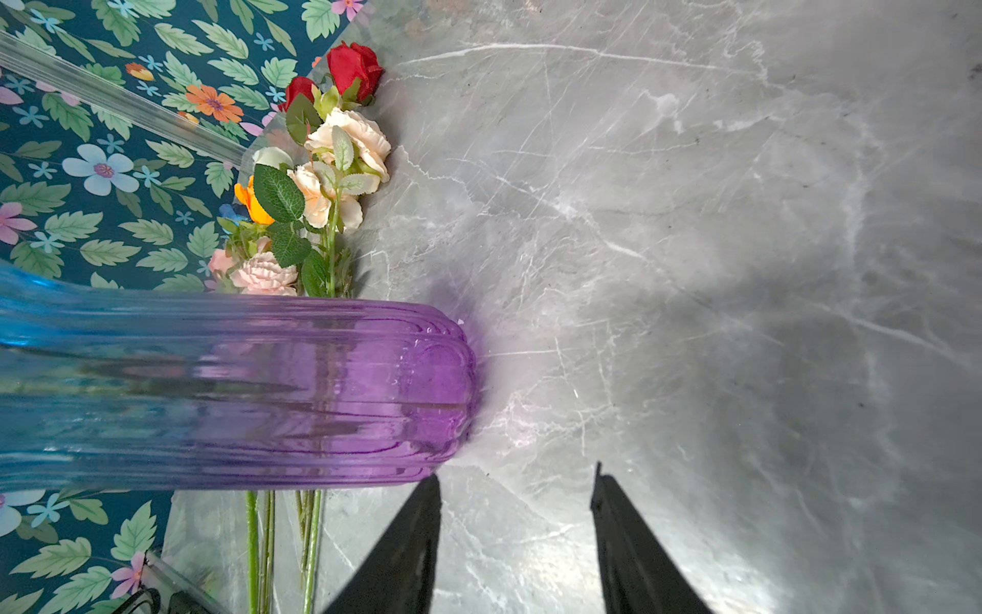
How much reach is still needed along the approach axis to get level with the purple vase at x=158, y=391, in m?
0.058 m
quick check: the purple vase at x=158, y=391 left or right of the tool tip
left
